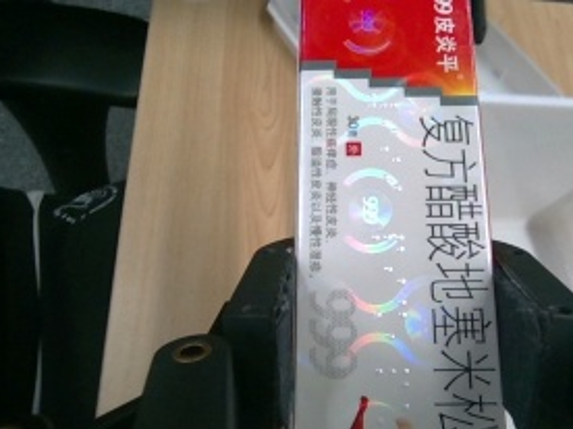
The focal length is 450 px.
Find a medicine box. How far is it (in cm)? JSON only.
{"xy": [389, 208], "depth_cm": 9.4}
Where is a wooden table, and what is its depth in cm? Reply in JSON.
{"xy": [212, 156], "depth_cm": 33.7}
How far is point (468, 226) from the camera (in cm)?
9.3
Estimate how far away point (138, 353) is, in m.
0.275
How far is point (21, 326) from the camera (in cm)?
32.3
